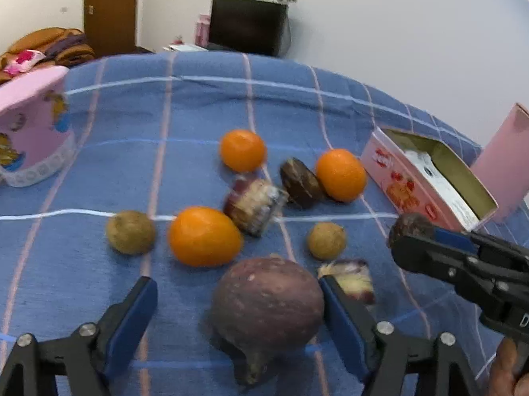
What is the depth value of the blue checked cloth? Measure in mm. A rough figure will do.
244 millimetres
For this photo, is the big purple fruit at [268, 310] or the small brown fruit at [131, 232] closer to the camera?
the big purple fruit
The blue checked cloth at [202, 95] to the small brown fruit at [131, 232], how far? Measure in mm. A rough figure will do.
186 millimetres
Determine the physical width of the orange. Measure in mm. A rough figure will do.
42 millimetres
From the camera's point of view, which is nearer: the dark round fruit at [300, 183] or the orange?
the orange
